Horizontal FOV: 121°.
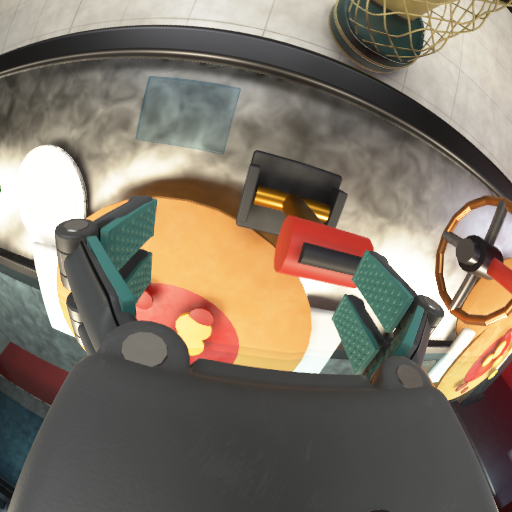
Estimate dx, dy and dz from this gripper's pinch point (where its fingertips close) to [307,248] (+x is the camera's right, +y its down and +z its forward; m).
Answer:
(0.035, -0.011, 0.031)

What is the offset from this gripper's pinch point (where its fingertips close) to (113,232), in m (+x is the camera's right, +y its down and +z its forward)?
(-0.048, -0.014, -0.056)

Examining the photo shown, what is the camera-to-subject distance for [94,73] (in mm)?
321

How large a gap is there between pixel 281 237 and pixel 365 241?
6.9 centimetres

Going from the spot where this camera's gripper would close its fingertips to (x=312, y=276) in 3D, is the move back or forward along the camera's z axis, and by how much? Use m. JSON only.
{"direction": "forward", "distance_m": 0.051}

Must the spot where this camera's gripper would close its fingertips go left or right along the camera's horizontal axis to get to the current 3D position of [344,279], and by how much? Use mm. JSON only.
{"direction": "right", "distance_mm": 69}

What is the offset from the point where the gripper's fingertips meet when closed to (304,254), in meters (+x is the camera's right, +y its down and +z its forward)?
(0.032, -0.007, 0.030)

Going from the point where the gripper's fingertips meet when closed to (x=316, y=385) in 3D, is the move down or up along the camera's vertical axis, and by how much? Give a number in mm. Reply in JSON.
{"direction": "down", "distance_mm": 20}

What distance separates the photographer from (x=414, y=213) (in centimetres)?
47.6

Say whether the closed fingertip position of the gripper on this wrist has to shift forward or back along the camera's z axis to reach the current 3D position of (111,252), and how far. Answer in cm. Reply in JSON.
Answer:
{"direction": "back", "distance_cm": 5.4}

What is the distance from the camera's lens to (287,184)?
342 mm

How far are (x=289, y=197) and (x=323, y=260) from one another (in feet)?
0.562

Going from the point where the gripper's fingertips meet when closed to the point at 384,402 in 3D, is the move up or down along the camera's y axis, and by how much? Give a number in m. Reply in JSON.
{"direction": "down", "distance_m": 0.021}

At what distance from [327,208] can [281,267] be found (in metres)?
0.191

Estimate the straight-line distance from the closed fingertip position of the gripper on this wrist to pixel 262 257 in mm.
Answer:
306

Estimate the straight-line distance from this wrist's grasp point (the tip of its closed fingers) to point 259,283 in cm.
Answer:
32.9

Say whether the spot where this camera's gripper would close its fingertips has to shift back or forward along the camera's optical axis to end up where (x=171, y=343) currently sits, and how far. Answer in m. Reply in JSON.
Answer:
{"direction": "back", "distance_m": 0.090}

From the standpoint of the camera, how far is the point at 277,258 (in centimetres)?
19.3

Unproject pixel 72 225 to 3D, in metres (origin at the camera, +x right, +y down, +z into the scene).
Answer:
(-0.060, -0.010, 0.064)

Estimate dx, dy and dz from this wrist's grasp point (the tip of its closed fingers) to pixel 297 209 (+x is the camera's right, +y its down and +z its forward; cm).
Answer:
(4.6, -5.6, 13.0)
